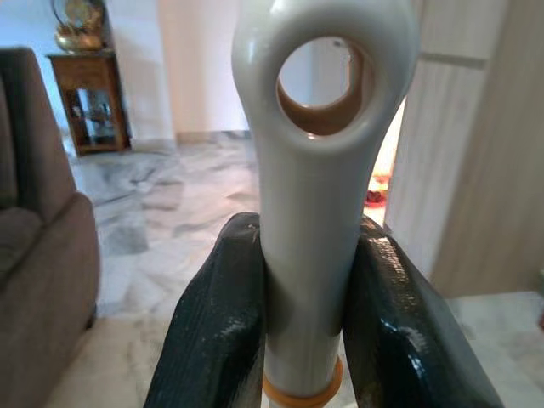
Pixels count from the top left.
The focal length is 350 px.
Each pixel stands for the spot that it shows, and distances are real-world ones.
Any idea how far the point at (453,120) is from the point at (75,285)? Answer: Straight line: 115.5 cm.
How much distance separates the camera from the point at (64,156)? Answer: Its depth is about 90.2 cm.
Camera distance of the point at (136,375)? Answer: I'd estimate 96.7 cm.
